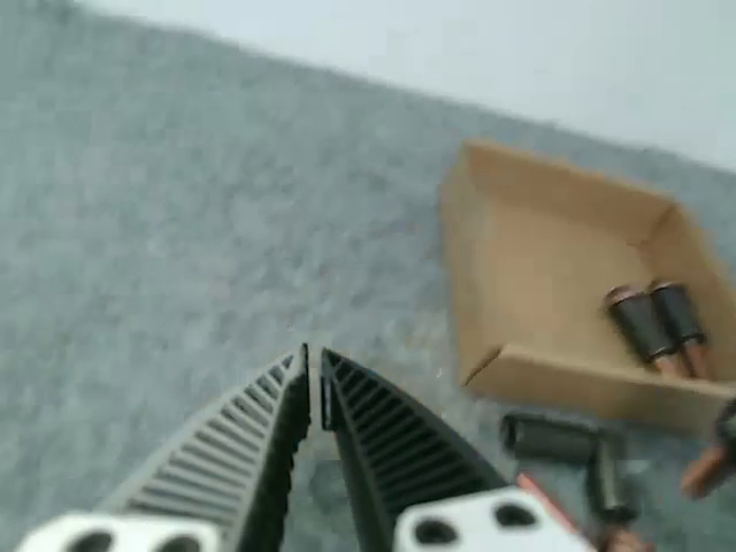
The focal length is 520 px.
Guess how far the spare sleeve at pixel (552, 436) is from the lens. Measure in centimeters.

The estimated depth of the spare sleeve at pixel (552, 436) from the camera is 21.6 cm.

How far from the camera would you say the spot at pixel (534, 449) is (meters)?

The z-distance from the camera to the spot at pixel (534, 449) is 0.213 m.

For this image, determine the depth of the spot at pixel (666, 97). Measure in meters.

Measured from the camera, the spot at pixel (666, 97) is 0.447 m away.

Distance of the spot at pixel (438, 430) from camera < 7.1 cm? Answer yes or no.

no

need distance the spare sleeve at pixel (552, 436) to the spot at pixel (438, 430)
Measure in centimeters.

The vector from the spare sleeve at pixel (552, 436) to the spot at pixel (438, 430) has a length of 14.3 cm.

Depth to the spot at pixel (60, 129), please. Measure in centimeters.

In camera coordinates, the spot at pixel (60, 129) has a depth of 28.5 cm.

